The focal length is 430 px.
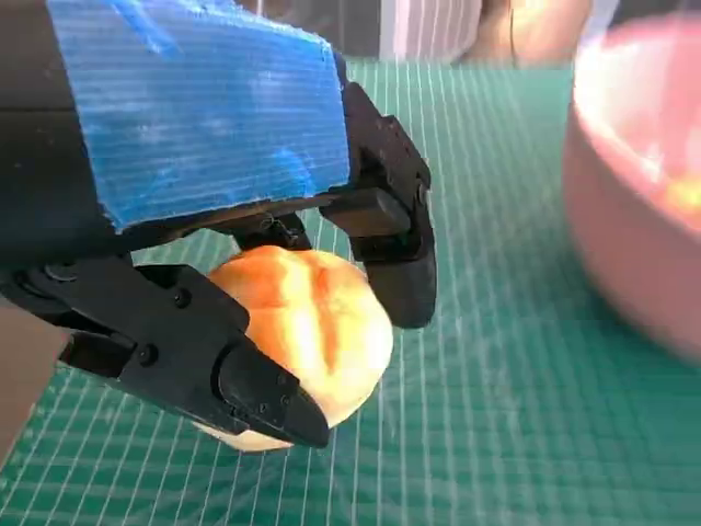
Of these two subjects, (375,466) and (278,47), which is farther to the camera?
(375,466)

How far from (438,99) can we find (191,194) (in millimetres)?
332

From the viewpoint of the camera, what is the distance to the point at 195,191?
6.0cm

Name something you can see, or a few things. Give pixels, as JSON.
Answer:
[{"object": "bun", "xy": [302, 328]}]

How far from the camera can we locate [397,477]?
0.169 m

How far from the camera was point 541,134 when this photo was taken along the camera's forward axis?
0.320 metres

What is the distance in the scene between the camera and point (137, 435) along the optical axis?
17.8 cm

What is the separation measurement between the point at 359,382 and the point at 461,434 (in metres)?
0.076

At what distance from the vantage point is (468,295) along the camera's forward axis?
0.226 metres

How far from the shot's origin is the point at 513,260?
0.791 ft

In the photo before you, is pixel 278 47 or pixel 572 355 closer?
pixel 278 47

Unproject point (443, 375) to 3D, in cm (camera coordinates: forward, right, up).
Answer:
(19.7, 4.3, -5.0)

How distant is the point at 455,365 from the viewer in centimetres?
20.0

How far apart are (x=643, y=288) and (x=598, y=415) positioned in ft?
0.193

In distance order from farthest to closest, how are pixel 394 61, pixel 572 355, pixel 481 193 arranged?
pixel 394 61
pixel 481 193
pixel 572 355

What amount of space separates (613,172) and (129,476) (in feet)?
0.712

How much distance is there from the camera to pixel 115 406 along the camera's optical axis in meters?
0.187

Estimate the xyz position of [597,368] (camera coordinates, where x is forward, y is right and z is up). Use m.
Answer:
(0.198, 0.115, -0.048)
